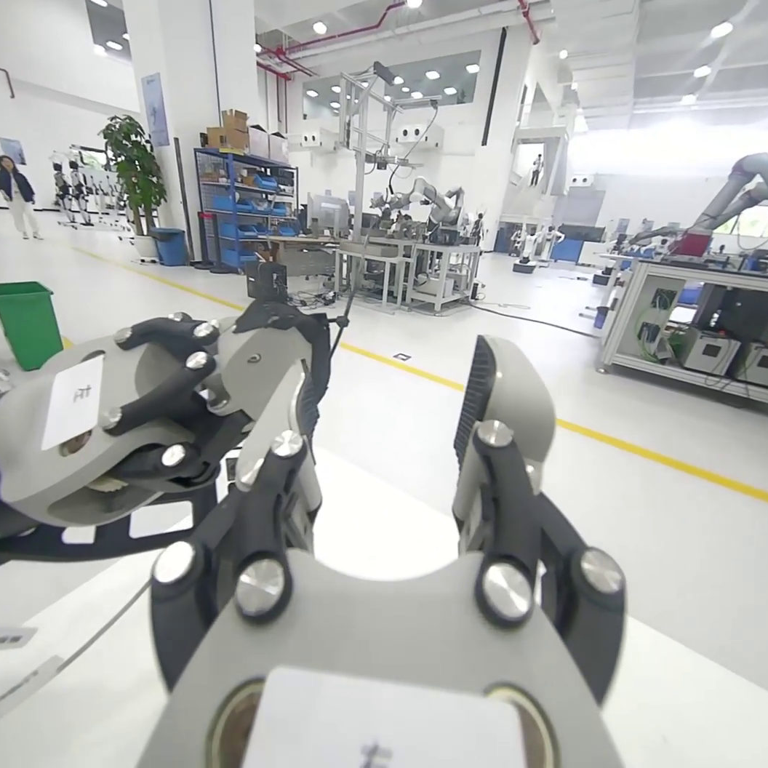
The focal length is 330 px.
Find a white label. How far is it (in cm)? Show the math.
Location: (315, 718)
Edge pixels: (256, 717), (518, 717)
Size in the image = 518 - 256 = 262 px
True size ≈ 3.4 cm
Depth = focal length × true size / size in the image = 330 × 3.4 / 262 = 4.3 cm
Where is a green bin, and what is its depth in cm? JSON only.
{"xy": [24, 305], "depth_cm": 177.5}
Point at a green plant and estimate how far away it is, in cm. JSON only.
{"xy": [130, 150], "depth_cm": 423.1}
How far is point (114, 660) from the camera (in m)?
0.281
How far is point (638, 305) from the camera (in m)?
2.636
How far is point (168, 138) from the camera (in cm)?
419.6
